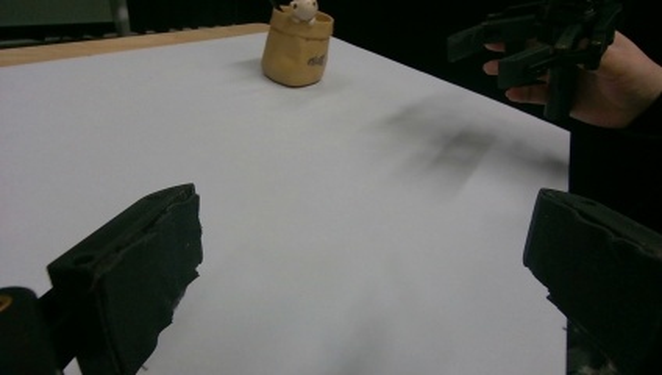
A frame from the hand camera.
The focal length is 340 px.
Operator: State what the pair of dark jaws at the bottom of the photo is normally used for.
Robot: They are used for gripping and picking up objects.
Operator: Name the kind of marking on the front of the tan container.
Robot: Small dark lettering or print
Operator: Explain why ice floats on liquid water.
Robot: Ice floats because water expands as it freezes, making ice less dense than liquid water.
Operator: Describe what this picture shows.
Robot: A mostly bare white tabletop is seen between two dark gripper jaws, with a tan container holding a small pale figure at the far end and a hand holding a black device on the right.
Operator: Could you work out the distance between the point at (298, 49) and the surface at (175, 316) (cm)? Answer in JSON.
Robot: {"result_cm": 32.2}
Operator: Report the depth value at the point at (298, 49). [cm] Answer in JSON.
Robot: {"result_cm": 39.4}
